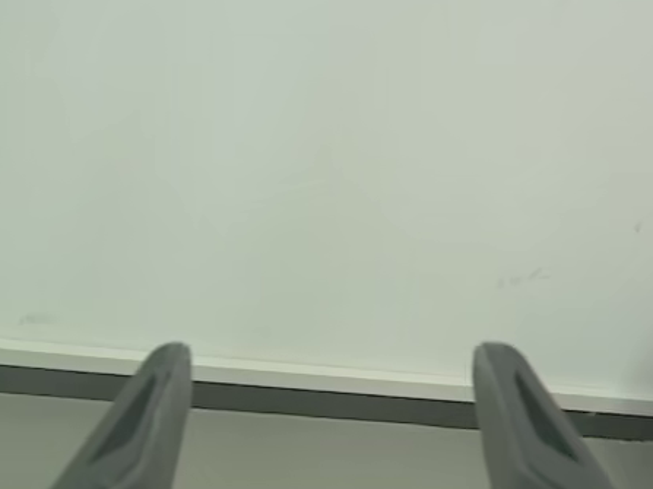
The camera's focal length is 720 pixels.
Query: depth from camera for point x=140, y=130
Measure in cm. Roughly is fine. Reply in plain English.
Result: The depth of point x=140, y=130 is 64 cm.
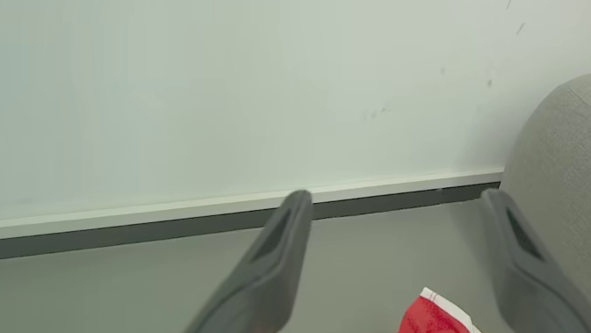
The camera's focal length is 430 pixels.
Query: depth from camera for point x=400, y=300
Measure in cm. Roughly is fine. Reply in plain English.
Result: The depth of point x=400, y=300 is 62 cm.
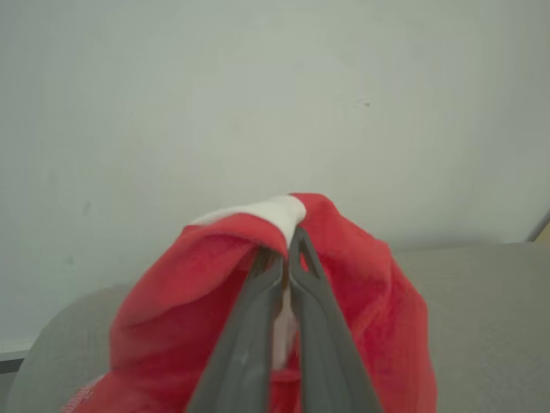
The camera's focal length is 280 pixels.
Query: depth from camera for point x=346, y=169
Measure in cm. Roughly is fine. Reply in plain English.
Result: The depth of point x=346, y=169 is 45 cm.
